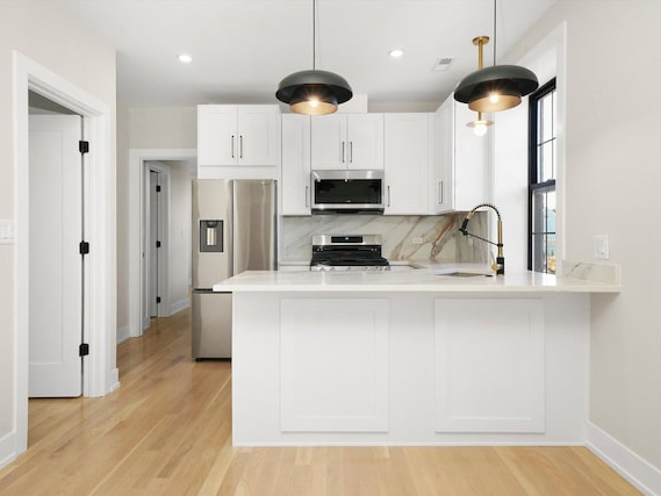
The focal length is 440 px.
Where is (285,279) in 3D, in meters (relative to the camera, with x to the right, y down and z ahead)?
(-0.24, 0.16, 2.28)

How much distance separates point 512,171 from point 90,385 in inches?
140

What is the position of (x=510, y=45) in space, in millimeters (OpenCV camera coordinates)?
(1349, -1516, 3309)

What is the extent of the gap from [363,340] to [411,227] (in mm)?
2584

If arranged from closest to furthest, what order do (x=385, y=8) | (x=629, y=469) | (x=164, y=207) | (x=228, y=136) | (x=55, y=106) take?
(x=629, y=469) < (x=385, y=8) < (x=55, y=106) < (x=228, y=136) < (x=164, y=207)

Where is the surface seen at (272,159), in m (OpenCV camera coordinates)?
(-0.56, -0.84, 4.18)

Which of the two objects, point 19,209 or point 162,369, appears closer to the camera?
point 19,209

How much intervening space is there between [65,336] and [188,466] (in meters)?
1.52

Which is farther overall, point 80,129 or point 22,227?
point 80,129

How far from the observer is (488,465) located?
2133mm

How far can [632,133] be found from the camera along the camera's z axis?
6.56 ft

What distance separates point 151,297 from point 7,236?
3817mm

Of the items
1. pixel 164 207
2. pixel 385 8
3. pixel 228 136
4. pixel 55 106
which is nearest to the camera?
pixel 385 8

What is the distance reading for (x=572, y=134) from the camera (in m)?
2.47

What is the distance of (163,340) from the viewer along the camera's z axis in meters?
4.74

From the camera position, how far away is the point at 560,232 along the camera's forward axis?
8.60 feet

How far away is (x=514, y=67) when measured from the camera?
1878 millimetres

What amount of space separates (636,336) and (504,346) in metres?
0.57

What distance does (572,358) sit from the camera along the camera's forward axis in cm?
233

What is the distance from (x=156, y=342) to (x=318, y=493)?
3350 mm

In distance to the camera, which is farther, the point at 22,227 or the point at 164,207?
the point at 164,207

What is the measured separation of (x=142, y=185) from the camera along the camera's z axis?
16.2ft

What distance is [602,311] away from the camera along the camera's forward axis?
2.22m
